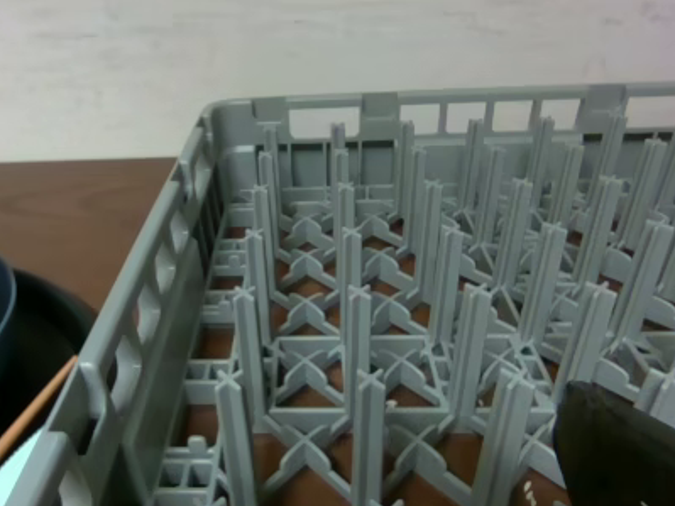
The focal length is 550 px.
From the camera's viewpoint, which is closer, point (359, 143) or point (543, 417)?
point (543, 417)

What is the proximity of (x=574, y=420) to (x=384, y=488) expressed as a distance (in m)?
0.181

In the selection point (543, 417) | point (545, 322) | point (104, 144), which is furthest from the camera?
point (104, 144)

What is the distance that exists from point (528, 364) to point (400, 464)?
10.3cm

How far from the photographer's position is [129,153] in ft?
1.984

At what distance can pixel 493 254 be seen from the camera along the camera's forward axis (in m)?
0.417

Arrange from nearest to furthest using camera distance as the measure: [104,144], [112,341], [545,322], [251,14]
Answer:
1. [112,341]
2. [545,322]
3. [251,14]
4. [104,144]

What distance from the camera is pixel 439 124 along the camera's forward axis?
486mm

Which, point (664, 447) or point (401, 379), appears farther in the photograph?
point (401, 379)

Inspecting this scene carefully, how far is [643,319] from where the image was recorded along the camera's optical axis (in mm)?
342

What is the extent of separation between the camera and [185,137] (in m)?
0.596

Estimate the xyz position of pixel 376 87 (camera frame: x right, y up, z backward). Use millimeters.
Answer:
(40, 173, -572)

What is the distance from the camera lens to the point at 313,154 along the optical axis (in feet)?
1.534

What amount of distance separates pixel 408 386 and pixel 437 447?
0.119ft

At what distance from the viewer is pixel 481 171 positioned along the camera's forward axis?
0.459 m

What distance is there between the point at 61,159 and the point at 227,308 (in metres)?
0.382

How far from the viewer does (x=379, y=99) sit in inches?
18.10

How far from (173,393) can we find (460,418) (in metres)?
0.147

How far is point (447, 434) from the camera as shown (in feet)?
0.943

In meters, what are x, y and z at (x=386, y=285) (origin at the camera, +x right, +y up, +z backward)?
(0.033, -0.022, -0.393)

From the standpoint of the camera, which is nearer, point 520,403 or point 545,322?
point 520,403

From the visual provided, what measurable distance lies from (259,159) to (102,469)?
28.6 cm

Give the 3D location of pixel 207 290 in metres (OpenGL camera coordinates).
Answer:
(-0.090, -0.025, -0.371)
